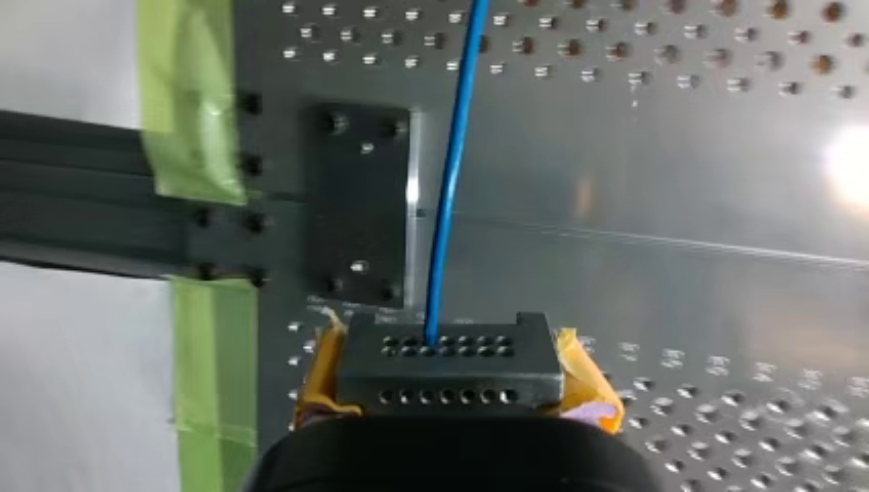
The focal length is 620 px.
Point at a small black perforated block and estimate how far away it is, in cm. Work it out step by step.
Position in the image: (490, 370)
Edge pixels: (339, 364), (558, 364)
Span in pixels = 558 − 339 = 219 px
Physical span ≈ 3.9 cm
Depth = focal length × physical span / span in pixels = 620 × 3.9 / 219 = 11.0 cm
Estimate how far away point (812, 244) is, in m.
0.267
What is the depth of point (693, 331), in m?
0.287
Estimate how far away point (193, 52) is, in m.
0.303
